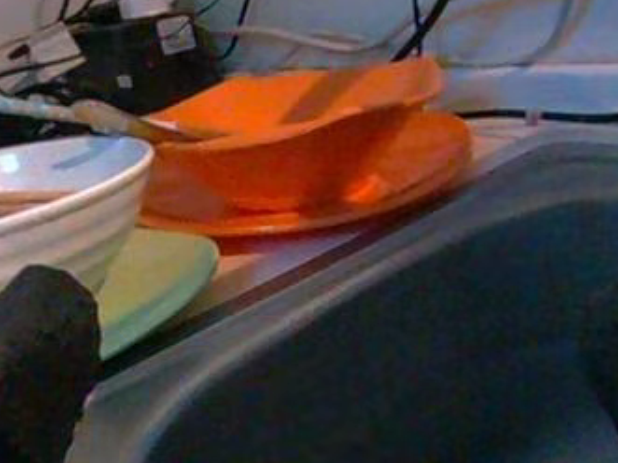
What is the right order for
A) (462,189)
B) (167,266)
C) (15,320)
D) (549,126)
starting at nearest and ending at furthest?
1. (15,320)
2. (167,266)
3. (462,189)
4. (549,126)

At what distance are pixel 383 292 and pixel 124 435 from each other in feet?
0.483

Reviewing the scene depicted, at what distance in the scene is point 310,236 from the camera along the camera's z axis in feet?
1.311

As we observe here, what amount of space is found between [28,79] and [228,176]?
57.1 centimetres

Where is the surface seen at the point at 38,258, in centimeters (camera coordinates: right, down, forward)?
(-9.8, 1.0, 26.8)

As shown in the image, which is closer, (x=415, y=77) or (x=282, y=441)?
(x=282, y=441)

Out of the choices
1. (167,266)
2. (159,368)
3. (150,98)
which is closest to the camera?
(159,368)

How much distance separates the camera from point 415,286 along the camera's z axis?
0.365 meters

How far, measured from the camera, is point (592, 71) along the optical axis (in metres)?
0.502

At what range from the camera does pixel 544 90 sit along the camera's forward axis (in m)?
0.527

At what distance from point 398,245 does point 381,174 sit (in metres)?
0.066

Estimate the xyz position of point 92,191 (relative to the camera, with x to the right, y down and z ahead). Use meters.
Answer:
(-0.079, -0.015, 0.274)

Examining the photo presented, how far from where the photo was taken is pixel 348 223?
400 mm

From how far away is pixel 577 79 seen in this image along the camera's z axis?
50.9 centimetres

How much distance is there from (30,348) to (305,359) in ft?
0.807

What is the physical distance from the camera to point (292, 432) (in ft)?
1.018

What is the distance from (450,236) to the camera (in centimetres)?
38.4

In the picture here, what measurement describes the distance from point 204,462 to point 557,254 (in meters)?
0.229

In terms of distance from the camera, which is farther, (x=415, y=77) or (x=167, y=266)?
(x=415, y=77)

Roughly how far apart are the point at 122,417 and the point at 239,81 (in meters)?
0.326

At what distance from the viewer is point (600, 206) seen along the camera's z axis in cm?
40.3

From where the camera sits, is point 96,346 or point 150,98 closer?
point 96,346

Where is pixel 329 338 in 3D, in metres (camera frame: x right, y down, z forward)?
(0.009, 0.047, 0.329)
